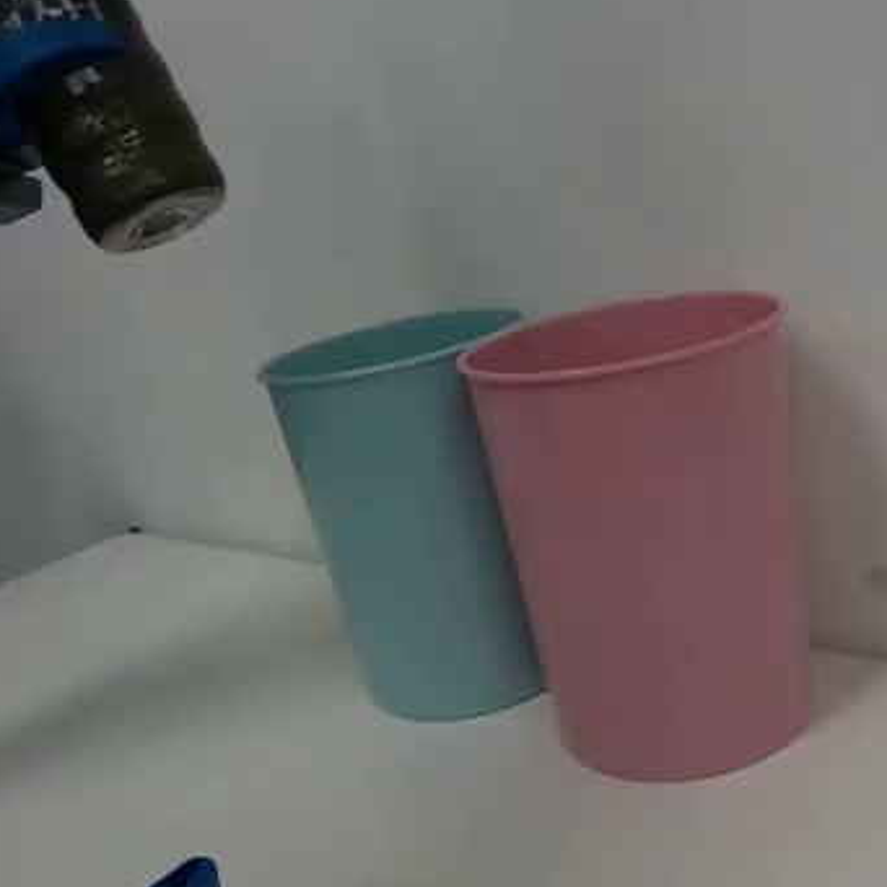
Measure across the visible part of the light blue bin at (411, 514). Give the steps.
Actual span ≈ 26.5 cm
Opposite edges: (388, 325), (413, 718)
Span in the image = √((413 - 388)² + (718 - 325)²) = 394 px
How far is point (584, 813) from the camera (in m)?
0.528
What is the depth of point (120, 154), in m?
0.359
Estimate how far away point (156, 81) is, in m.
0.372
